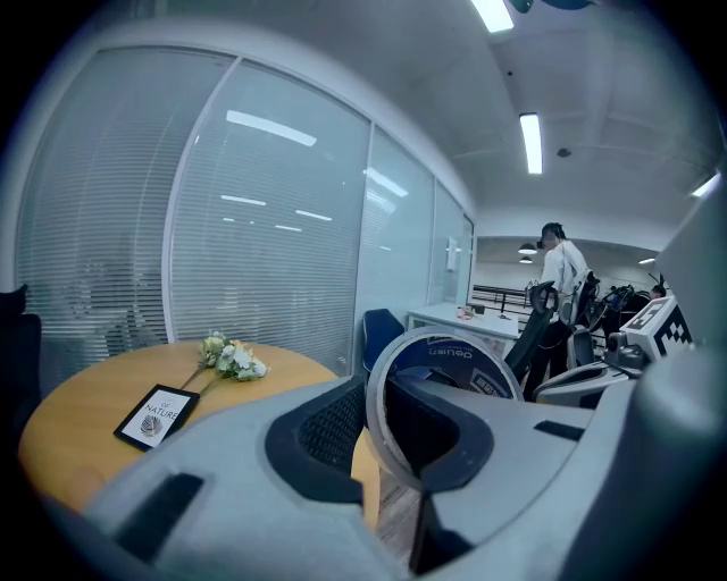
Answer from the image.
Give me the direct distance from the spot at (372,195) to the spot at (448,304). Answer in meters.
Approximately 1.75m.

Depth to the spot at (519,263), please. Answer in meters.
Approximately 3.41m.

I'd like the distance from the camera to the spot at (322,402). Answer in meters.
Approximately 0.07m.

How far would I have to move to get from the spot at (332,310) to the spot at (341,328) in a straight line (meters)?
Approximately 0.16m.

Of the two, the spot at (341,328) and the spot at (448,304), which is closest to the camera?
The spot at (341,328).

